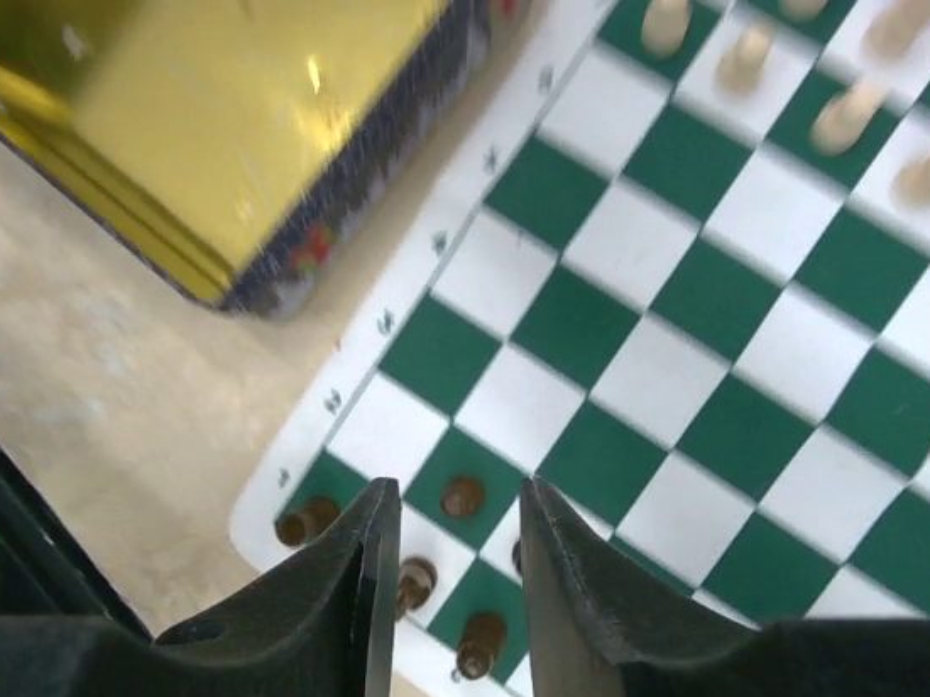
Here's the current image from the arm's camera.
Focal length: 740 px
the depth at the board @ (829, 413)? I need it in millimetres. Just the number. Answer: 265
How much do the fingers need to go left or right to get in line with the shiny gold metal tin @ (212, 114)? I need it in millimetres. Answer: 100 left
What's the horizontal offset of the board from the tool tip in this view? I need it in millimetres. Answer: 133 right
